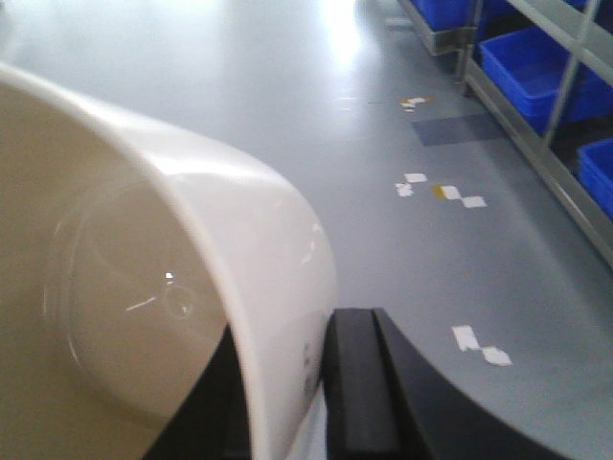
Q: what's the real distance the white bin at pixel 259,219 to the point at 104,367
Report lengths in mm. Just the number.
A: 127
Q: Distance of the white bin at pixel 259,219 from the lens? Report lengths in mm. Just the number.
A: 101
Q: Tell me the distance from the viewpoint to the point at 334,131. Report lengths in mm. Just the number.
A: 1851
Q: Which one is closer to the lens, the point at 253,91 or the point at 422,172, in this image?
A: point at 422,172
